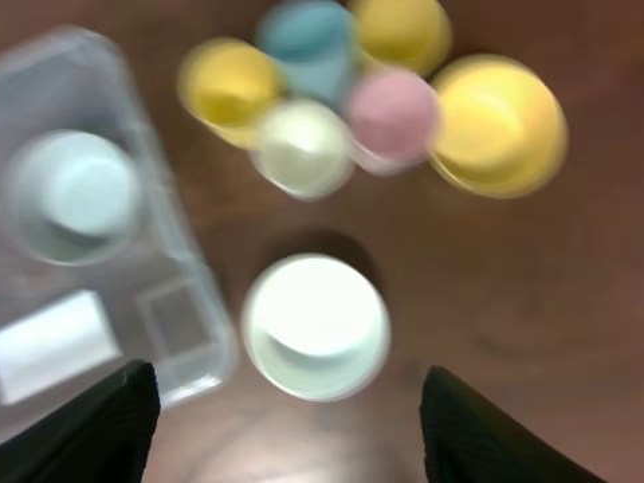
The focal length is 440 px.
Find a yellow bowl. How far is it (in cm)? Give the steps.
Position in the image: (499, 146)
Edge pixels: (494, 196), (503, 58)
Span in pixels = sqrt((503 - 494)^2 + (196 - 58)^2) = 138 px
True span: about 12.3 cm
Distance = focal length * true span / span in pixels = 440 * 12.3 / 138 = 39.2 cm
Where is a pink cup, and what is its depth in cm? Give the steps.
Position in the image: (392, 108)
Edge pixels: (383, 69), (404, 167)
Span in pixels = sqrt((404 - 383)^2 + (167 - 69)^2) = 100 px
True span: about 8.1 cm
Distance = focal length * true span / span in pixels = 440 * 8.1 / 100 = 35.6 cm
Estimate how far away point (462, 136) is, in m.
0.424
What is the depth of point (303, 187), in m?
0.353
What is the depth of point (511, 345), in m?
0.405
